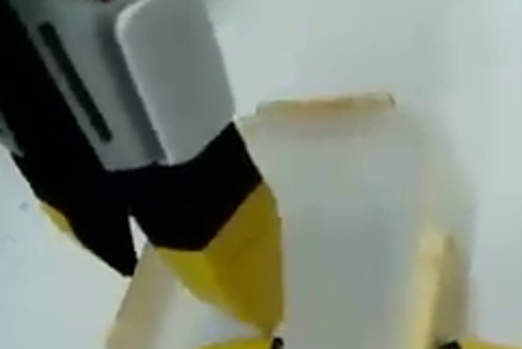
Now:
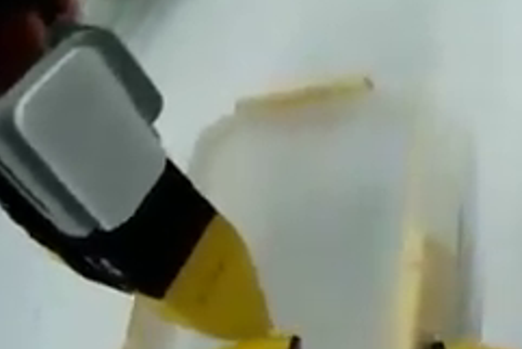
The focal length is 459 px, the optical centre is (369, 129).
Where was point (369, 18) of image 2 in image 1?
[380, 47]
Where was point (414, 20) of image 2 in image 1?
[424, 53]
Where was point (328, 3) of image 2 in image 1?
[340, 29]
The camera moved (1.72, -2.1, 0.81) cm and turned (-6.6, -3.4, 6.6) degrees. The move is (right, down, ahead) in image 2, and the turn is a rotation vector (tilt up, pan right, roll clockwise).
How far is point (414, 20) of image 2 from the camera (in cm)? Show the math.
In image 1: (424, 53)
Lens distortion: small
With the camera's turn undone = (424, 53) rotated by (6.6, 3.4, -6.6) degrees = (441, -11)
Disparity in y = -11 - 20 = -31 px
Pixels from centre = -11 - 129 = -140 px
Depth = (focal length × move down - pixels from centre × move ahead) / disparity = (459 × (-2.1) - (-140) × 0.81) / (-31) = (-963.9 - (-113.4)) / (-31) = -850.5 / (-31) = 27.4 cm
